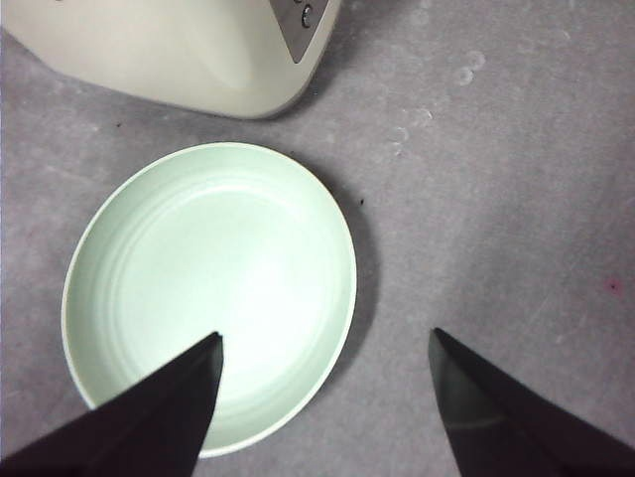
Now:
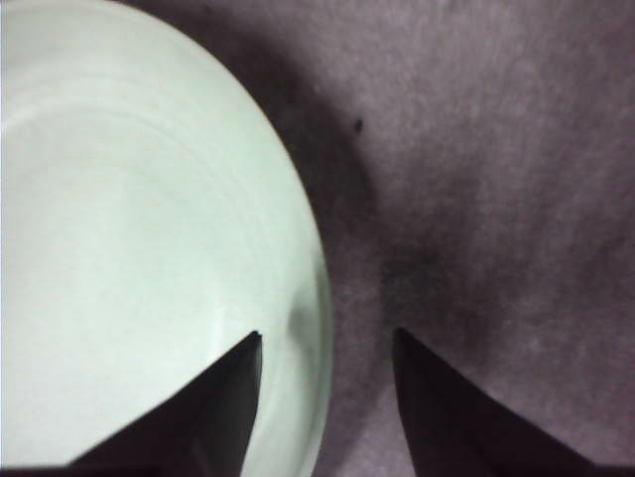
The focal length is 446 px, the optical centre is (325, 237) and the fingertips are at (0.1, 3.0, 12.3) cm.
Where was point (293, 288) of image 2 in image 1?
[342, 270]
